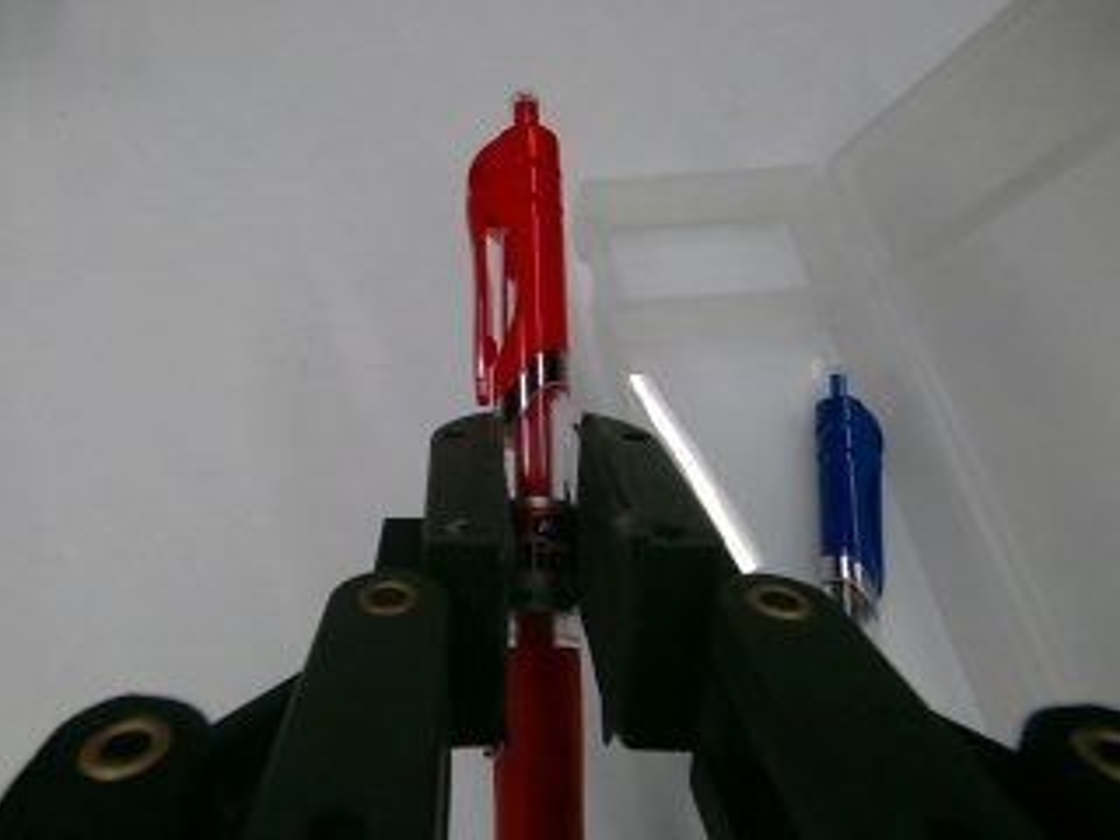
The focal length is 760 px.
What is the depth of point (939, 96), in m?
0.188
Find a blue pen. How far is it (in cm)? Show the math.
Position in the image: (852, 477)
Opposite edges: (821, 495), (880, 492)
Apparent size = √((880 − 821)² + (495 − 492)²) = 59 px
Actual size ≈ 1.4 cm
Distance from the camera = focal length × actual size ÷ apparent size = 760 × 1.4 ÷ 59 = 18.0 cm
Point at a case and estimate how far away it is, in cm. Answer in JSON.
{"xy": [950, 351], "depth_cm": 18.4}
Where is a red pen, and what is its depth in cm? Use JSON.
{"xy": [519, 229], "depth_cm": 10.1}
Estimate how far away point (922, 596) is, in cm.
18.1
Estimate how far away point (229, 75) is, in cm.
25.7
